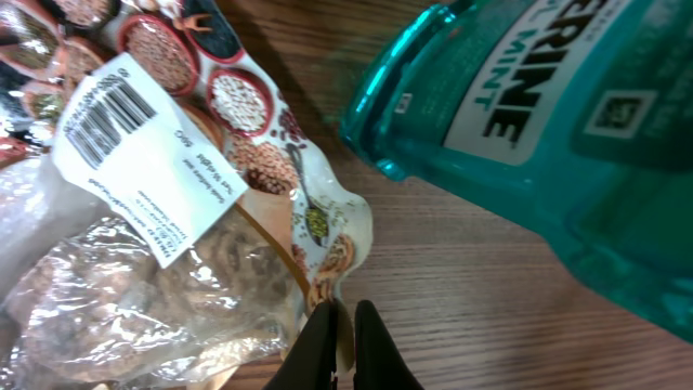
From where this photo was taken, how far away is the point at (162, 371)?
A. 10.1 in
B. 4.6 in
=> B
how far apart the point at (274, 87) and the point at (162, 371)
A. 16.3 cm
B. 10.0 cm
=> B
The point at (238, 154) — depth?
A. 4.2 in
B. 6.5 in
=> A
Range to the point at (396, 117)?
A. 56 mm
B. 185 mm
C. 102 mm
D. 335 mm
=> C
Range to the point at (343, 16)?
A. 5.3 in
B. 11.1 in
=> A
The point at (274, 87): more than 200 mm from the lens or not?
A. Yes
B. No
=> B
